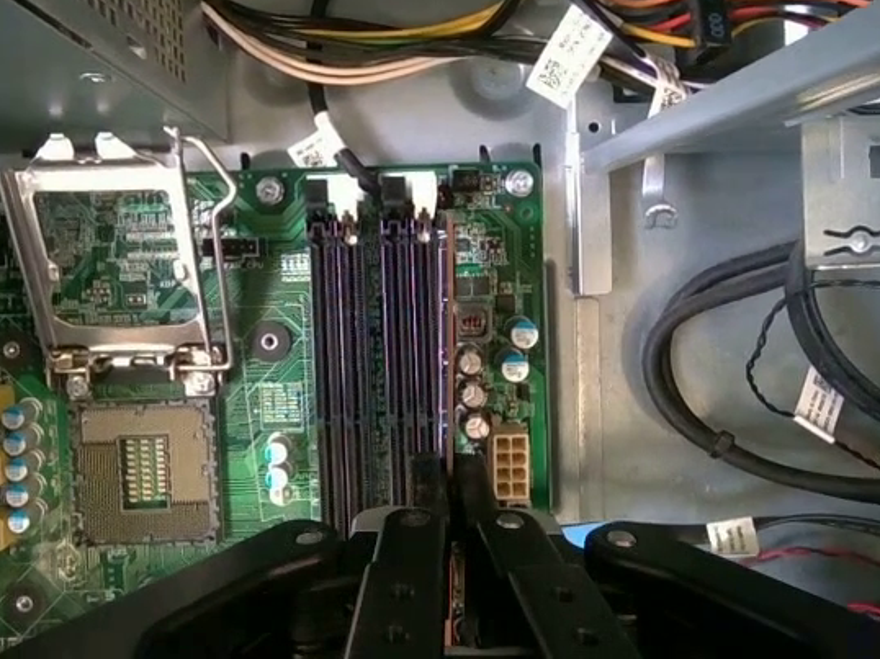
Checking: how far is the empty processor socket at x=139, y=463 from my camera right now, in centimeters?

19 cm

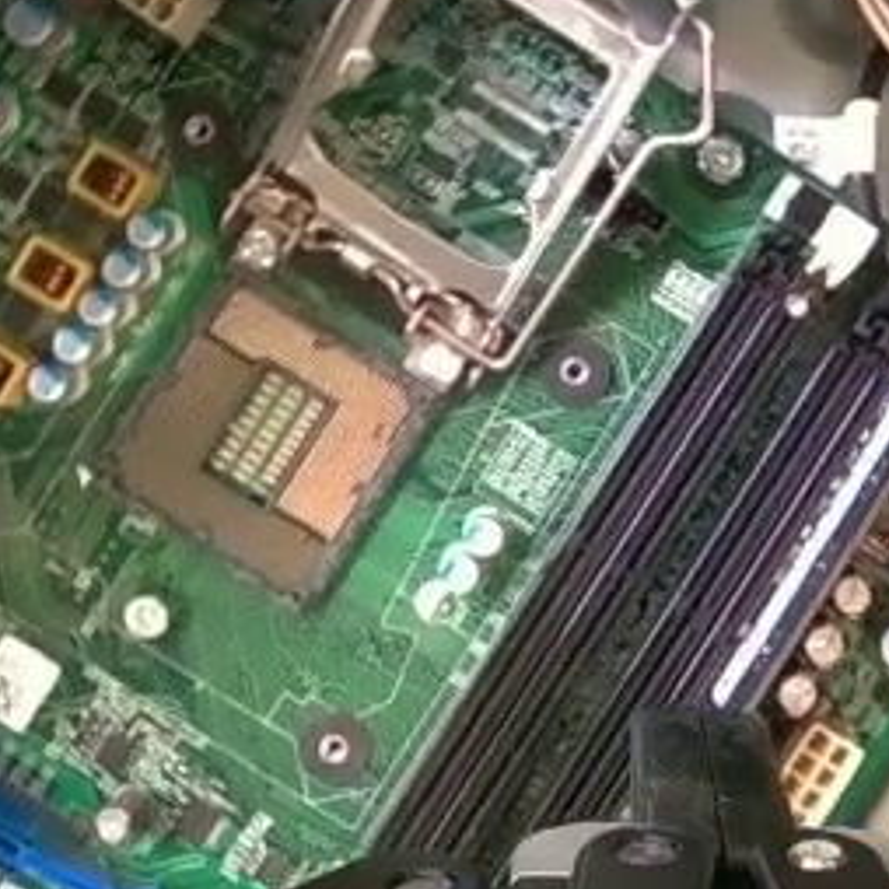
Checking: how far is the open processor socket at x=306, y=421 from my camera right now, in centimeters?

23 cm

